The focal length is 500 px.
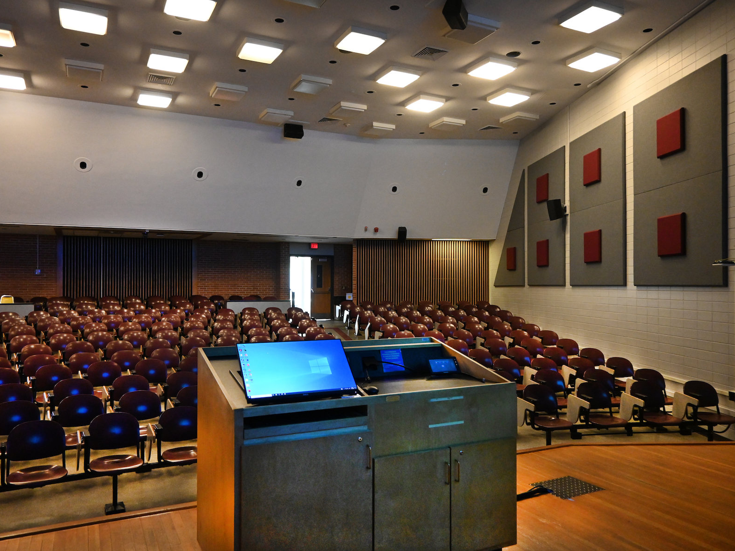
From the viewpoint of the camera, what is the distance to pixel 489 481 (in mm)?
2598

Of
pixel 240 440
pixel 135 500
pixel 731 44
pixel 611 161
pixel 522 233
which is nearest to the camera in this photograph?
pixel 240 440

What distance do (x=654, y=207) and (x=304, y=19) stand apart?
6.36m

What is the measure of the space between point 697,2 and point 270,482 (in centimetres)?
859

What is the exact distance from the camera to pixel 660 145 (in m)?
8.21

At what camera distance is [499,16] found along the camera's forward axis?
7.20m

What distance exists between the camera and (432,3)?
266 inches

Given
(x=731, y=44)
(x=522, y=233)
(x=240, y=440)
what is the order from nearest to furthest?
(x=240, y=440)
(x=731, y=44)
(x=522, y=233)

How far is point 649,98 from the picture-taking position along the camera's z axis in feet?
27.9

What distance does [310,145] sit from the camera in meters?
12.4

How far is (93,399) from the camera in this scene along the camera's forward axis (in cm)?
519

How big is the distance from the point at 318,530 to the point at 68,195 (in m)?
11.2

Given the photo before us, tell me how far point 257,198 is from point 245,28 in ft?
18.3

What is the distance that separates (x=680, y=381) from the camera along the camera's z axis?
7768 mm

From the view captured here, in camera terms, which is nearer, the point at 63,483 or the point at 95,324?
the point at 63,483

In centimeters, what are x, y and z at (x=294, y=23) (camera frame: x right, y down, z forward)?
(-107, -371, 727)

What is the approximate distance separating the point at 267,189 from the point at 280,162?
0.81 meters

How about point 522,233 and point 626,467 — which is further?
point 522,233

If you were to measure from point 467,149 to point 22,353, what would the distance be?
1115cm

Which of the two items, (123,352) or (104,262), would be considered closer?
(123,352)

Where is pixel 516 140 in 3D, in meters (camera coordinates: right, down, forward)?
(4.10, -3.71, 13.80)

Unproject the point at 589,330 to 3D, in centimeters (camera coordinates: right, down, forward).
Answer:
(453, 114, 1032)

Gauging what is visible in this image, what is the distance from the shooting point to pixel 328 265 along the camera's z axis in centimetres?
1648
